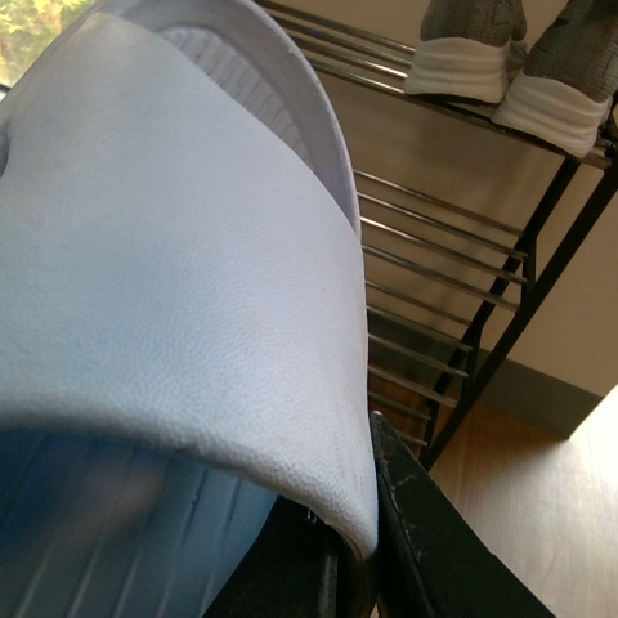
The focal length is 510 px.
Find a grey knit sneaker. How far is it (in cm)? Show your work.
Location: (470, 44)
Edges: (419, 42), (524, 53)
Apparent size = √((524 - 419)² + (53 - 42)²) = 106 px
Real size ≈ 8.3 cm
Depth = focal length × real size / apparent size = 510 × 8.3 / 106 = 39.9 cm
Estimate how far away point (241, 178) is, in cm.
8.7
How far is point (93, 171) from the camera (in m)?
0.075
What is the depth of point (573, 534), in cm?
69.7
